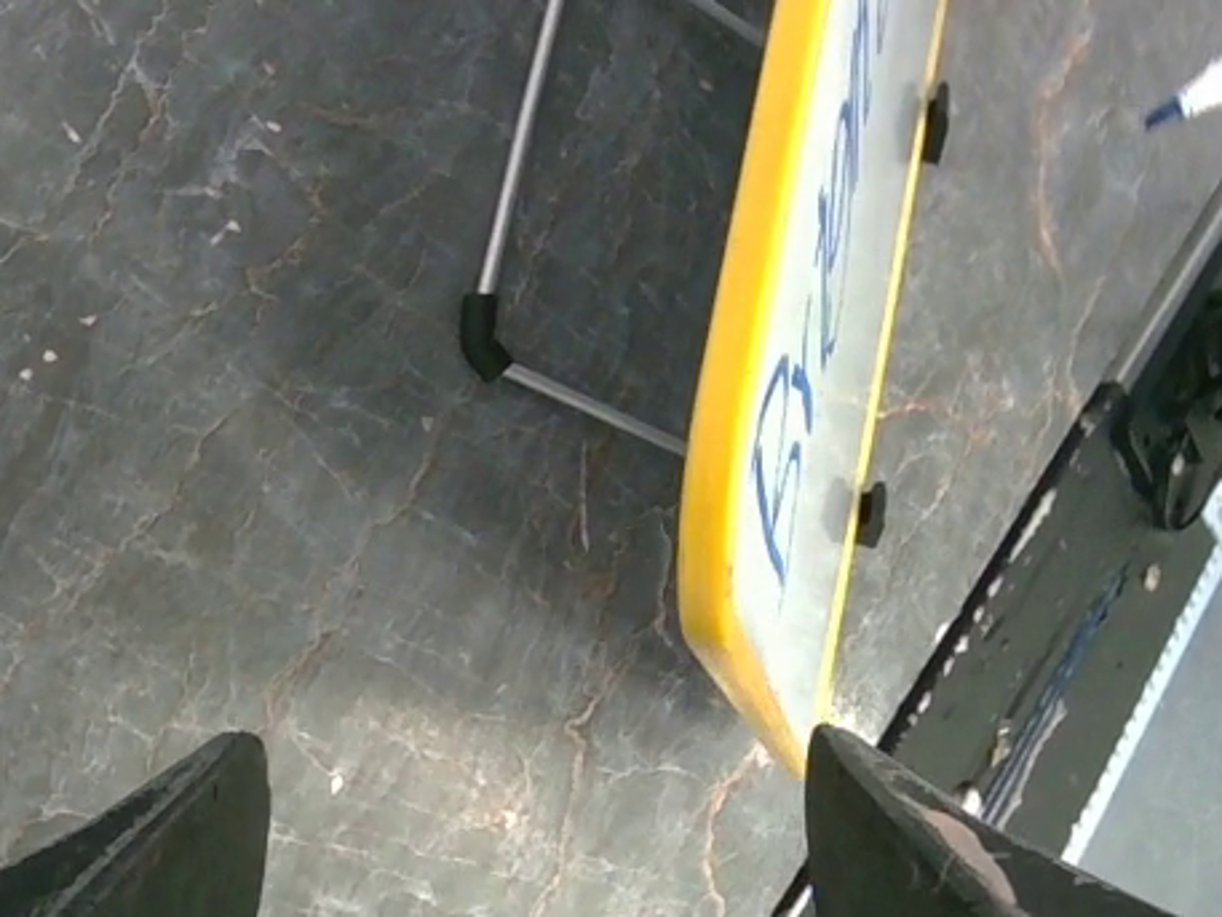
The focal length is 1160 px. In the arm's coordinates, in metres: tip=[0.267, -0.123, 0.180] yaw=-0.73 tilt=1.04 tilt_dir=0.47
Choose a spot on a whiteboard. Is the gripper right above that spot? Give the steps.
Whiteboard: pixel (728, 463)
Spot straight below the gripper: (182, 721)
Gap right in the image ≈ 0.009 m
Gap up in the image ≈ 0.035 m
Image right, in the arm's axes = (cos(yaw), sin(yaw)) = (cos(-0.73), sin(-0.73)) = (0.745, -0.667)
Image up, in the arm's axes = (-sin(yaw), cos(yaw)) = (0.667, 0.745)
Move = gap right × image right + gap up × image up = 0.009 × (0.745, -0.667) + 0.035 × (0.667, 0.745) = (0.030, 0.020) m
Target = tip + move = (0.267, -0.123) + (0.030, 0.020) = (0.297, -0.103) m
Distance to move = √(0.030² + 0.020²) = 0.036 m
Lined up (within 0.02 m)? 0.036 ≥ 0.02, so no
